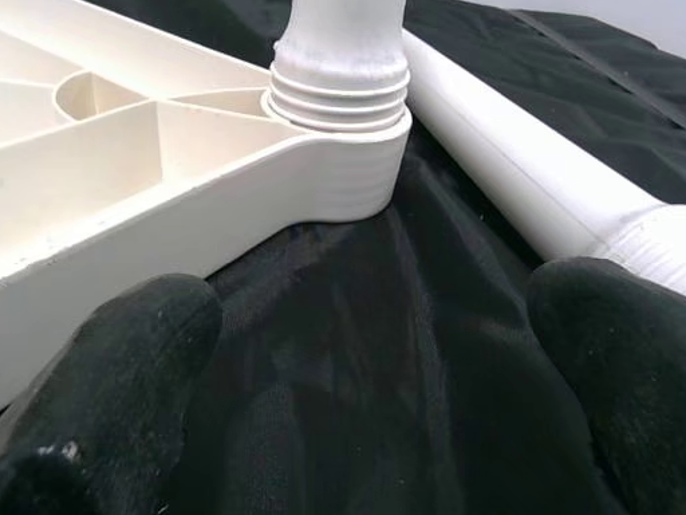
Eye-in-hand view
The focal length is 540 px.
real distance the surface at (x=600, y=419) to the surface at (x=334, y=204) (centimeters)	12.3
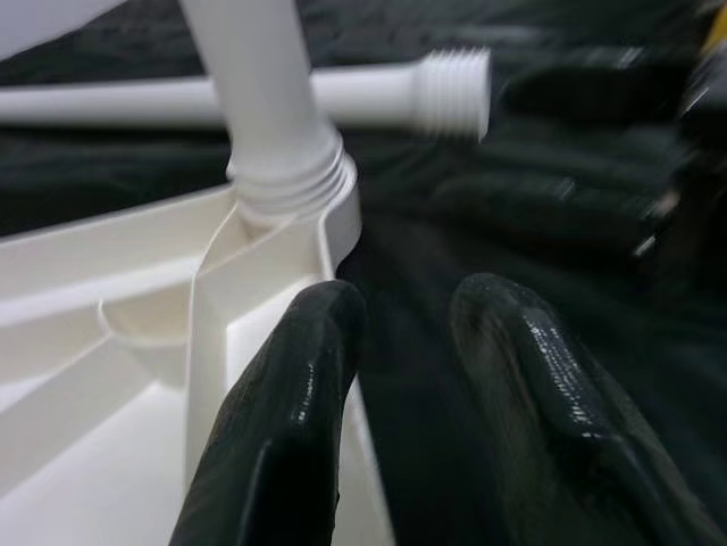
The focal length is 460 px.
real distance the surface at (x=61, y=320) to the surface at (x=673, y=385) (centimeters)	24.3
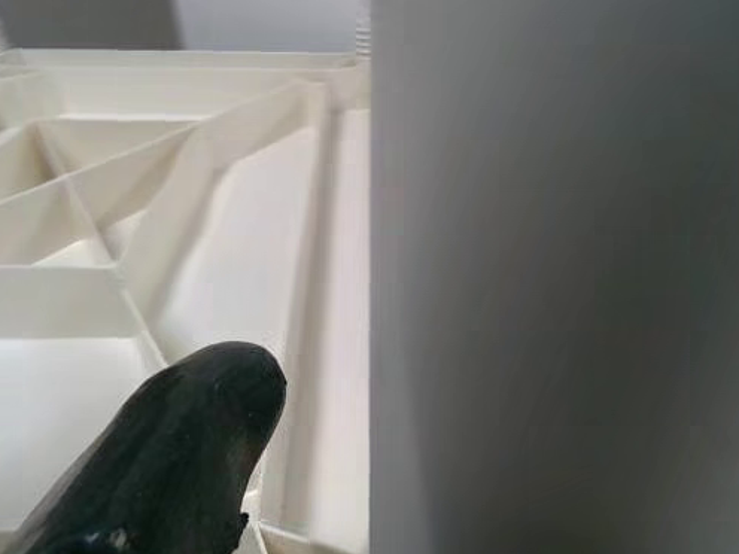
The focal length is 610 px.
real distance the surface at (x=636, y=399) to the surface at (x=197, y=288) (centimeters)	21.5
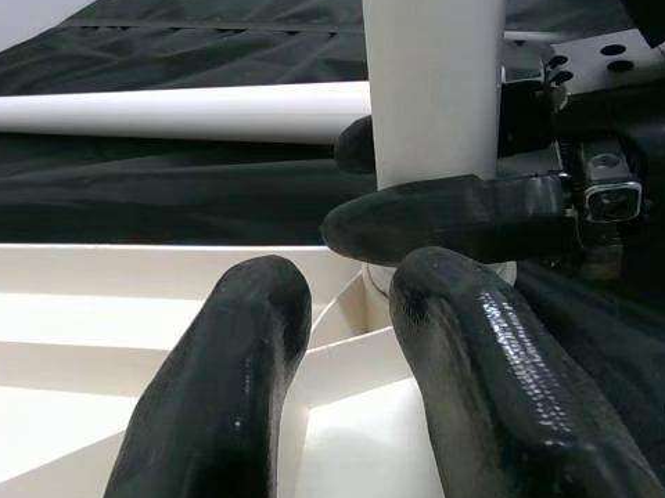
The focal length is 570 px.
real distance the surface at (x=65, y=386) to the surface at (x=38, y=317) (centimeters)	4.8
